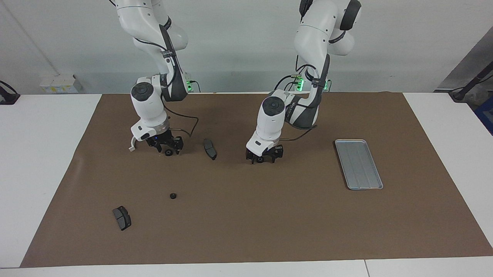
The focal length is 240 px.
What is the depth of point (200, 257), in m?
0.79
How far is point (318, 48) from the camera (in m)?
0.75
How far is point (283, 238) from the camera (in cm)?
82.8
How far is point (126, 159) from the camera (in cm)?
99.7
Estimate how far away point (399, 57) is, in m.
1.85
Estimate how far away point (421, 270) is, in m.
0.78
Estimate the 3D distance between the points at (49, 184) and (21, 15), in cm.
126.1
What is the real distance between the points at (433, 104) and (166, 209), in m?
1.39
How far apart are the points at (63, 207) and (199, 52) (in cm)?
129.3
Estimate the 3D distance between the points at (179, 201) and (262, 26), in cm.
127.7
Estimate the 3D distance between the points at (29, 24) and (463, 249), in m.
2.52
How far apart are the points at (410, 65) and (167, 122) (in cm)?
201.9
